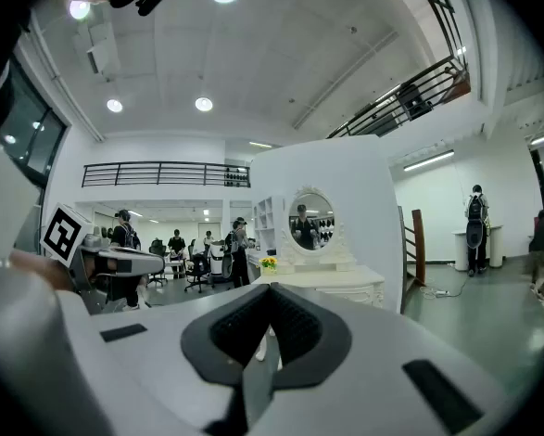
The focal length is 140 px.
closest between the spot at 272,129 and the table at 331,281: The table at 331,281.
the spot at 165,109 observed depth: 11.0 feet.
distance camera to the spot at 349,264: 3.6 feet.
